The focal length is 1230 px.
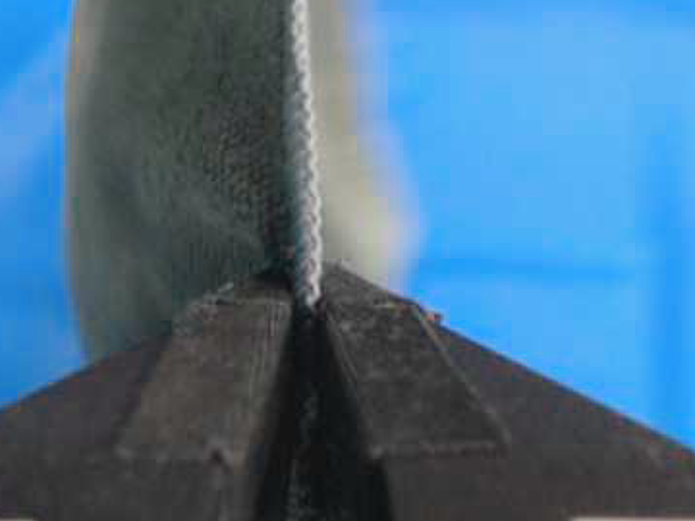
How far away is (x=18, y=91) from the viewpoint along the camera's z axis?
660 millimetres

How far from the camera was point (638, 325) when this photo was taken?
22.50 inches

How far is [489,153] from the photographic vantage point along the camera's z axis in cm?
62.4

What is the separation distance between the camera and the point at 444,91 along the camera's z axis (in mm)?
646

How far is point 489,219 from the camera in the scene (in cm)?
60.0

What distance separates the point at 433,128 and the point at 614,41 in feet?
0.362

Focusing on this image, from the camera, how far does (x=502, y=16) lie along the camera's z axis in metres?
0.667

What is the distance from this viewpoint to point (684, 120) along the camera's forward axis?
2.071 feet

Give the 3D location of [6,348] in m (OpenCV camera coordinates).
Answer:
(-0.166, 0.043, 0.591)

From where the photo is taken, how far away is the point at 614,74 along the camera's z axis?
64.7 cm

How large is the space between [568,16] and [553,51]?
0.025 meters

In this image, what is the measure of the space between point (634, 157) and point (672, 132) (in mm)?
25

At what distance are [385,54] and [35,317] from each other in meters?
0.230

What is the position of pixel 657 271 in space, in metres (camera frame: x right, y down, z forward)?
(0.145, 0.005, 0.588)

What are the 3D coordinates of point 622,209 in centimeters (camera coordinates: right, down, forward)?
(13.2, -2.5, 60.0)

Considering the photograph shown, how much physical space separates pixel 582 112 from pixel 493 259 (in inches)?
3.92

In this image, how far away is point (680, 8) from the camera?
664mm
